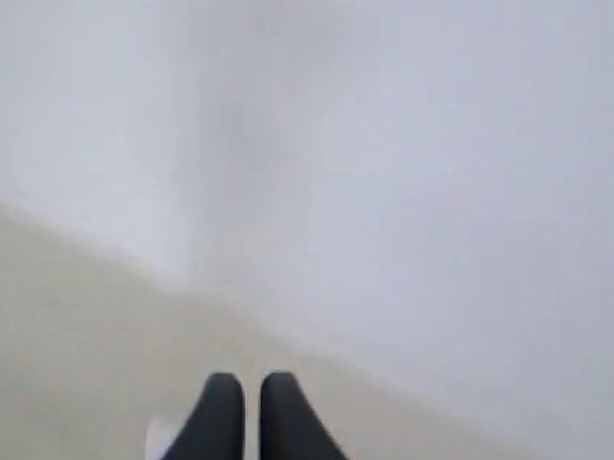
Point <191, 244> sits 28.1 in from the camera.
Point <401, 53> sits 22.0 in from the camera.
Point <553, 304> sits 23.3 in from the camera.
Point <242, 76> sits 24.3 in from the camera.
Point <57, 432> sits 23.8 in from the camera.
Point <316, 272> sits 26.2 in from the camera.
